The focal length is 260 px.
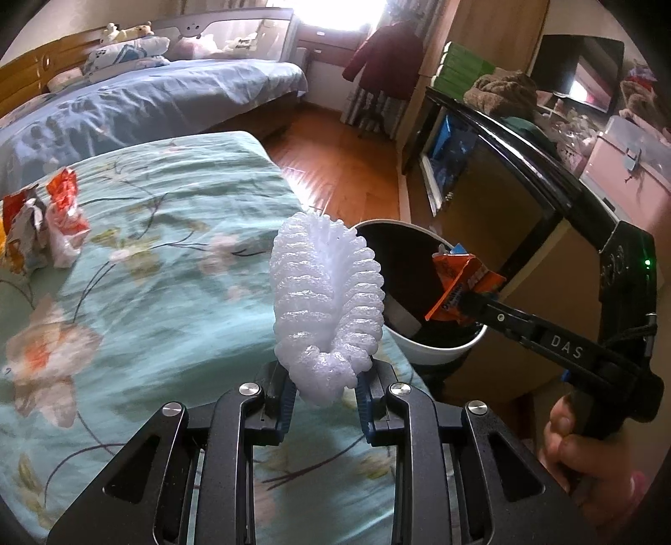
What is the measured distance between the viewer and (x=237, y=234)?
20.1cm

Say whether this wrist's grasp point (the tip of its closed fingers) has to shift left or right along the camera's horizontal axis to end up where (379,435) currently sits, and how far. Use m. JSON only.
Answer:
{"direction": "right", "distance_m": 0.017}

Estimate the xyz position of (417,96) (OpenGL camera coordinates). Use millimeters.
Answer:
(690, 1318, -1481)

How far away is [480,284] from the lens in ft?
0.551

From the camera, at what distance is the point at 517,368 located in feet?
1.651

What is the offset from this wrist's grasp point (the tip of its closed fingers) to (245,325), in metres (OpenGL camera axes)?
(-0.048, 0.004, -0.025)

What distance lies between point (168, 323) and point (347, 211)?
1.077 meters

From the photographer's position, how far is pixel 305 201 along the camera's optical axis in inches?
44.42

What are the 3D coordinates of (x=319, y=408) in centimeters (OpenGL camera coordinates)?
(-0.2, -7.5, -13.3)

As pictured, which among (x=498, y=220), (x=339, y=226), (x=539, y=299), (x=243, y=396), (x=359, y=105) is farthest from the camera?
(x=359, y=105)

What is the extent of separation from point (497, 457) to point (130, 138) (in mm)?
735

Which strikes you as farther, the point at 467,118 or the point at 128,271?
the point at 467,118

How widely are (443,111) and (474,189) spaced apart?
28.12 inches

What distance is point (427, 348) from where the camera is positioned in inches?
8.26

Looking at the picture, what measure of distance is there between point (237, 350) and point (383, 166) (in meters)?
1.759

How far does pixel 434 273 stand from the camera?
1.190ft

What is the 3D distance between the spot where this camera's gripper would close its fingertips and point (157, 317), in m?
0.108

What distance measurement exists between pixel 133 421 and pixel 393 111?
2.562 metres

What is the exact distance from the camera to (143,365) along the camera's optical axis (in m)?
0.120

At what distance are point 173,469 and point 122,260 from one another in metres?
0.179

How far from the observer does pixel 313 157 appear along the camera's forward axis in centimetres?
146.1

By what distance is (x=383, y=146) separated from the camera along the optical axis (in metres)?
1.939

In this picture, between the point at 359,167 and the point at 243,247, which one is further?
the point at 359,167

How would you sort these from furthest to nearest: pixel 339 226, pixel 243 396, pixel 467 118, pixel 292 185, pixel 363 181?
pixel 363 181, pixel 292 185, pixel 467 118, pixel 339 226, pixel 243 396

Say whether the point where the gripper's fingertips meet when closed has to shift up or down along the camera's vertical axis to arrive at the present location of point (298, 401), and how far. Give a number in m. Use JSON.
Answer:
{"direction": "down", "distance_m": 0.036}

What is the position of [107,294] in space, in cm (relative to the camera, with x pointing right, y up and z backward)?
(-15.7, -1.3, -14.0)

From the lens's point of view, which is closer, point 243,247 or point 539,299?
point 243,247
